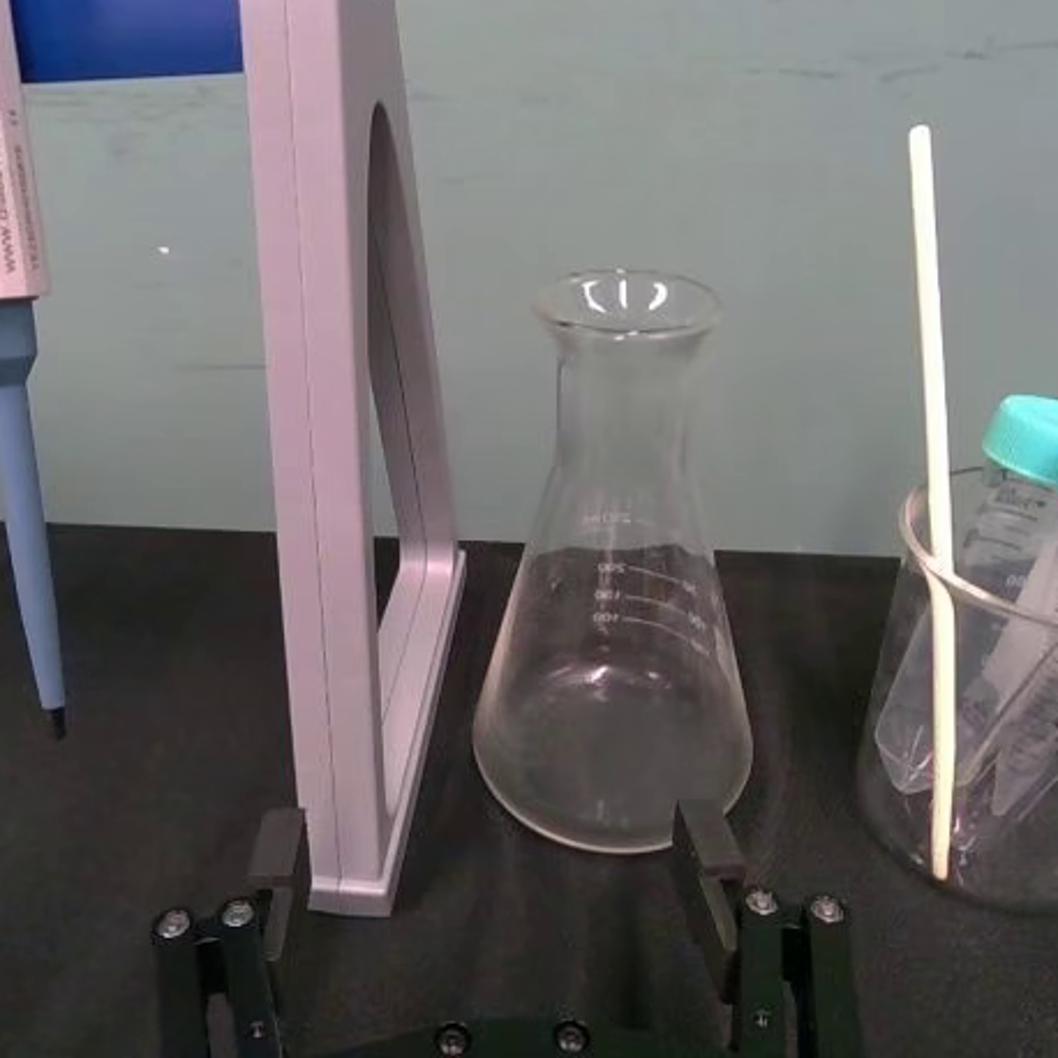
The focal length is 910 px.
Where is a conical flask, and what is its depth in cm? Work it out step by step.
Pixel: (613, 620)
Opposite edges: (613, 271), (613, 853)
Span in the image = 853 - 271 = 582 px
Physical span ≈ 15.7 cm
Distance from the camera = focal length * physical span / span in the image = 910 * 15.7 / 582 = 24.5 cm
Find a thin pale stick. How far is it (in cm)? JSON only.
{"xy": [939, 458], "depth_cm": 22.9}
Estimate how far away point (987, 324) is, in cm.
56.7
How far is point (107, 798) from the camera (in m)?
0.289
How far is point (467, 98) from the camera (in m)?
0.547
